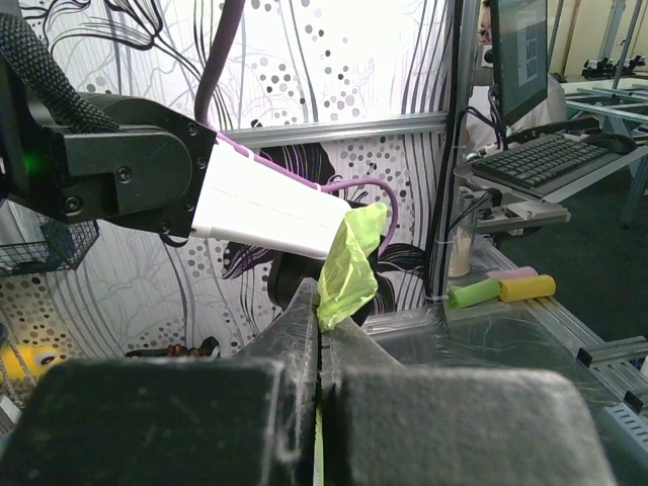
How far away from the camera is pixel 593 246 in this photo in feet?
7.12

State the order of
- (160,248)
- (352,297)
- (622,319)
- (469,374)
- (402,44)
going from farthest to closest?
(622,319) → (160,248) → (402,44) → (352,297) → (469,374)

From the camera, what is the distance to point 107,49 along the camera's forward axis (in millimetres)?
603

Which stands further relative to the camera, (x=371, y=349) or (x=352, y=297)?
(x=352, y=297)

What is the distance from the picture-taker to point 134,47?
1.991 ft

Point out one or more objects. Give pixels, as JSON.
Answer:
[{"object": "green strip", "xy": [348, 271]}]

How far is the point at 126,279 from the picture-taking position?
79.6cm

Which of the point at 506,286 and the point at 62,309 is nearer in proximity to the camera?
the point at 62,309

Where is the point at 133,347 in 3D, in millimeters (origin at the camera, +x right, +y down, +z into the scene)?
(-428, 221, 875)

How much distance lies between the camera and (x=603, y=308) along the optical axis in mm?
1763

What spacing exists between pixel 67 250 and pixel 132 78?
0.30 meters

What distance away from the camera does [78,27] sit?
0.58 meters

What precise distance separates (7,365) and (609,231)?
2800 millimetres

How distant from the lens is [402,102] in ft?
2.35

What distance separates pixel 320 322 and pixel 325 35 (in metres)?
0.66

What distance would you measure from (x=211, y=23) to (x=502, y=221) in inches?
34.89

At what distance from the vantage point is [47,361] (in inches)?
32.22

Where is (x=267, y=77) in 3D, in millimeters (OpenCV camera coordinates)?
(-95, -289, 661)
